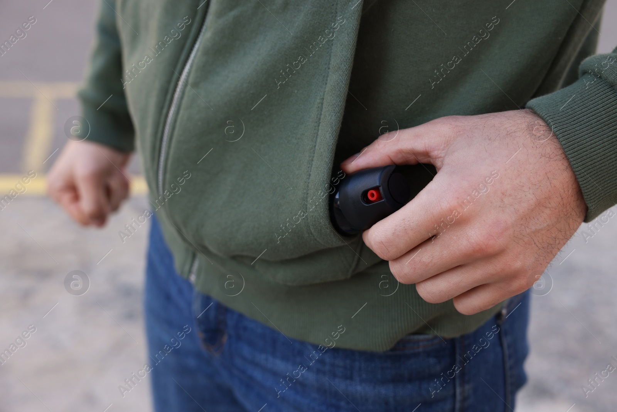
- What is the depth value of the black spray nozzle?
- 27.3 cm
